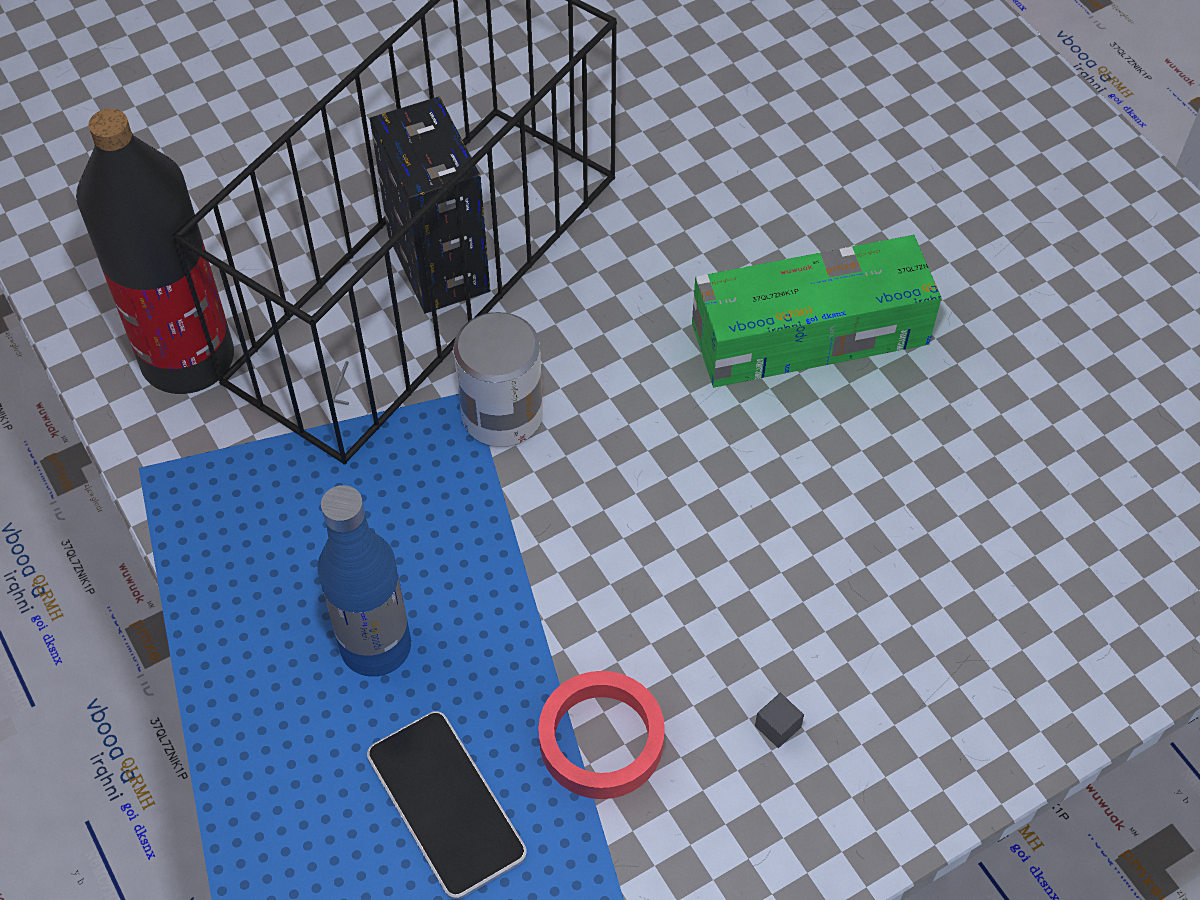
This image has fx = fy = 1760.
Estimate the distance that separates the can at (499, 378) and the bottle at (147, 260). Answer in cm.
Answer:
approx. 31 centimetres
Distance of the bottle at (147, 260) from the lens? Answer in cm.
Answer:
approx. 145 centimetres
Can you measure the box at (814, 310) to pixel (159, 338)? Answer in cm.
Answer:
approx. 58 centimetres
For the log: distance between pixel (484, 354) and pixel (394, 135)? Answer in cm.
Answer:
approx. 22 centimetres
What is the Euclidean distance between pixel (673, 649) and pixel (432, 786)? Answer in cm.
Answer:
approx. 23 centimetres
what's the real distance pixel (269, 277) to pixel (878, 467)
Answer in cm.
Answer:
approx. 60 centimetres
